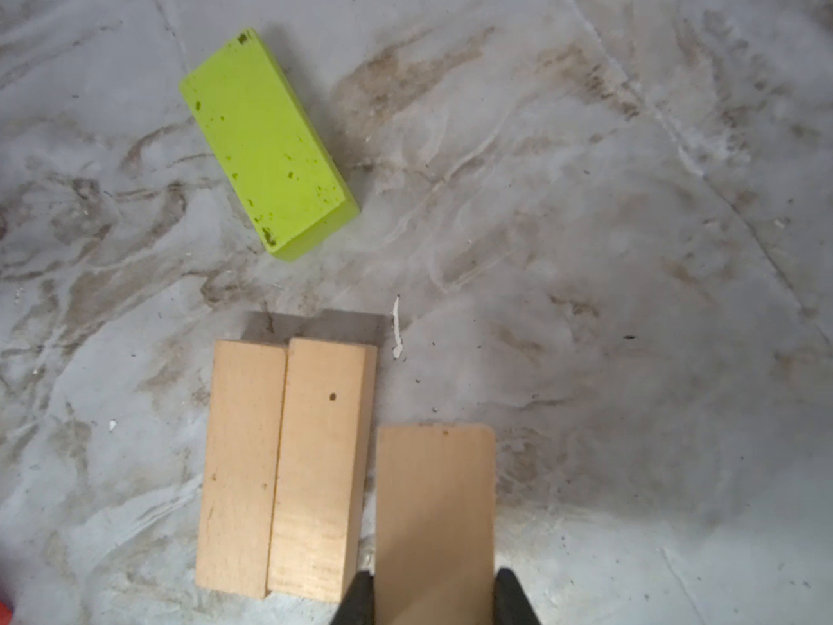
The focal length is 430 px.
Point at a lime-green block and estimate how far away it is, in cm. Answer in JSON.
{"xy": [245, 105], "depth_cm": 13.4}
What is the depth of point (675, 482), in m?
0.134
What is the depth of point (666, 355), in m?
0.134
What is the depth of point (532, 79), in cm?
13.7
